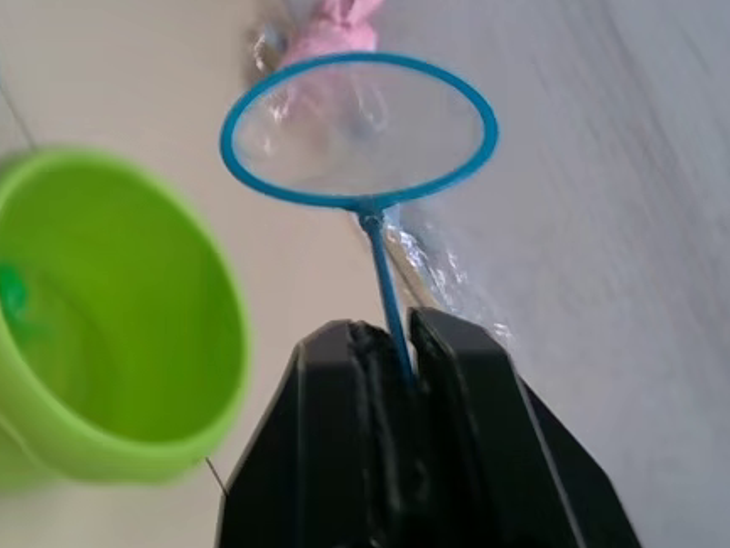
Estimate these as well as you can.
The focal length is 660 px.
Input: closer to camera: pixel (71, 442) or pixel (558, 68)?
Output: Pixel (71, 442), by the look of it.
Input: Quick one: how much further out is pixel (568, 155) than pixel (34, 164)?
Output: 17.8 inches more distance.
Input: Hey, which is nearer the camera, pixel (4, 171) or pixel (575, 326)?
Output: The closer one is pixel (4, 171).
